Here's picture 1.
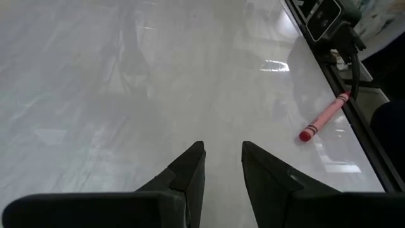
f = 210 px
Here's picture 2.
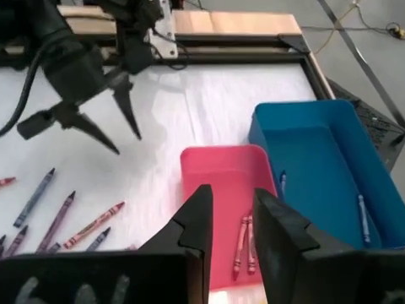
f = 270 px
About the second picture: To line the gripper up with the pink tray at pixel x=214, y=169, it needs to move 0.1 inches left.
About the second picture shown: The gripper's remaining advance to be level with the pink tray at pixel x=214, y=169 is 12.1 inches.
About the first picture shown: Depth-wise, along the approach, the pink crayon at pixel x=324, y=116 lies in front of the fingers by 3.0 inches.
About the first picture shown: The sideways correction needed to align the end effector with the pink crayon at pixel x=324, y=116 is 3.9 inches right.
